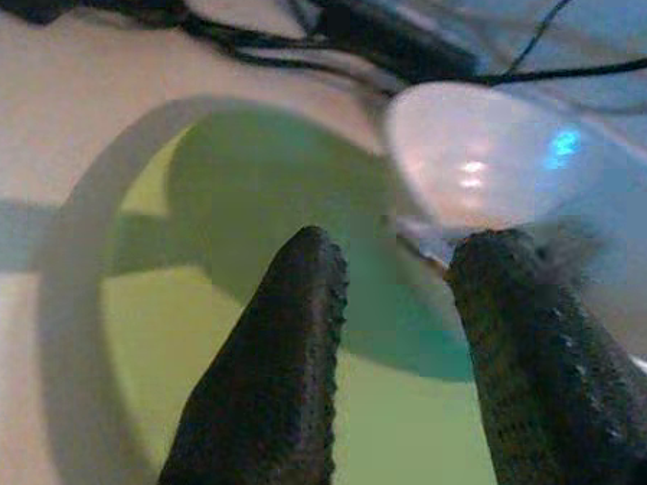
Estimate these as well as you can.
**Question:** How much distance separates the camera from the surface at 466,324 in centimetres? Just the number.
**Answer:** 9.4

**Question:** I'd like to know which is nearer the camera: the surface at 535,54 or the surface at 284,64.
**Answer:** surface at 284,64

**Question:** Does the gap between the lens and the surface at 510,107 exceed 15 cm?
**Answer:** Yes.

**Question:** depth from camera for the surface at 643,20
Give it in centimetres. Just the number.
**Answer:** 39.8

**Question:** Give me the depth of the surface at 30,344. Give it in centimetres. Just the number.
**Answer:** 16.8

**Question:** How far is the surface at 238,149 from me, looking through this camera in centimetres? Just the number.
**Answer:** 25.4

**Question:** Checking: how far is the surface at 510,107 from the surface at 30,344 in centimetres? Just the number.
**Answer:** 21.6

